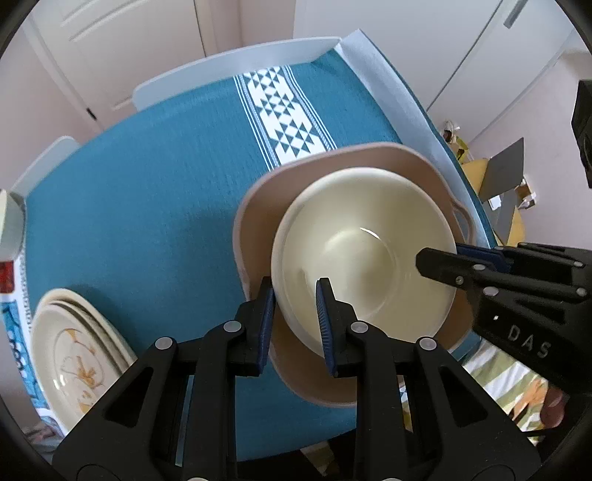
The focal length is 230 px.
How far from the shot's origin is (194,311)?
0.515 feet

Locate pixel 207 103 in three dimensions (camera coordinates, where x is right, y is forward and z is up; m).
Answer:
(-0.092, 0.199, 0.136)

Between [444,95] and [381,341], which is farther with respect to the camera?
[444,95]

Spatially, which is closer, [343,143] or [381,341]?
[381,341]

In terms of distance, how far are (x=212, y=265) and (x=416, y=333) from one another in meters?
0.153

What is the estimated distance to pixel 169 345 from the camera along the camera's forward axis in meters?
0.064

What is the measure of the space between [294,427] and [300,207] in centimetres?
17.7

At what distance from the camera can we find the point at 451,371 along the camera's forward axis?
50mm

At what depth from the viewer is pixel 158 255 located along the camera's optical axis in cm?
16.5

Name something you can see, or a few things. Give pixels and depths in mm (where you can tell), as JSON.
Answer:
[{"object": "pale pink tub", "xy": [259, 207]}, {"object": "cream bowl", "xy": [363, 259], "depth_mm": 154}, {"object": "teal tablecloth", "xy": [148, 185], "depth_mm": 177}]

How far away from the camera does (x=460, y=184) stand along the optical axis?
0.140m

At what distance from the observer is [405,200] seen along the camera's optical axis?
134 millimetres

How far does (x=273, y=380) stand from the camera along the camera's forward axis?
148mm

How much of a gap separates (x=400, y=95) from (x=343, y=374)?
0.717ft

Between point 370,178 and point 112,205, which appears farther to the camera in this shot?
point 112,205

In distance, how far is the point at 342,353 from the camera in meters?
0.069

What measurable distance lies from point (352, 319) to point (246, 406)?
133mm

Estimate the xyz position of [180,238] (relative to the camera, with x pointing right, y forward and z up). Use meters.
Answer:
(-0.094, 0.170, -0.005)
